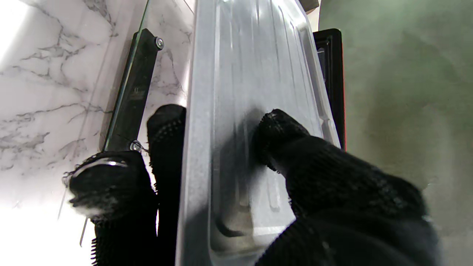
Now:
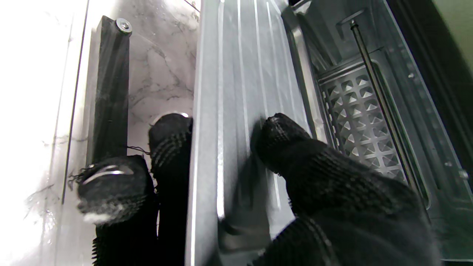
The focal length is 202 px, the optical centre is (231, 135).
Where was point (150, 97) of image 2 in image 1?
[156, 91]
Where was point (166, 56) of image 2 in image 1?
[173, 60]
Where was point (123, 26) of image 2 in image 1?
[159, 43]
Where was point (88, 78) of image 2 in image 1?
[121, 67]
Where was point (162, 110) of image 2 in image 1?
[161, 102]
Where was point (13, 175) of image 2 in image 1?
[65, 126]
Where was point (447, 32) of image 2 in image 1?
[344, 118]
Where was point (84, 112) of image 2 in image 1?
[113, 92]
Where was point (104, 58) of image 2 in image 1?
[141, 61]
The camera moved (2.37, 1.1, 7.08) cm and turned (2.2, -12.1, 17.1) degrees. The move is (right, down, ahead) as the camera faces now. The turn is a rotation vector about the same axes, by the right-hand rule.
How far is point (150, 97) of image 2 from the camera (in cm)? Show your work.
Match in image 1: (156, 91)
Lens distortion: small
Without the rotation = (156, 91) rotated by (-2.2, 12.1, -17.1) degrees = (194, 118)
Disparity in x = 194 - 150 = 44 px
Pixels from centre = 194 - 231 = -37 px
Depth = (focal length * move right - pixels from centre * move ahead) / disparity = (202 * 2.37 - (-37) * 7.08) / 44 = (478.74 - (-261.96)) / 44 = 740.7 / 44 = 16.8 cm
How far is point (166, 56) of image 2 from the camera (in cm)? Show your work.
Match in image 1: (173, 60)
Lens distortion: small
Without the rotation = (173, 60) rotated by (-2.2, 12.1, -17.1) degrees = (200, 85)
Disparity in x = 200 - 166 = 34 px
Pixels from centre = 200 - 231 = -31 px
Depth = (focal length * move right - pixels from centre * move ahead) / disparity = (202 * 2.37 - (-31) * 7.08) / 34 = (478.74 - (-219.48)) / 34 = 698.22 / 34 = 20.5 cm
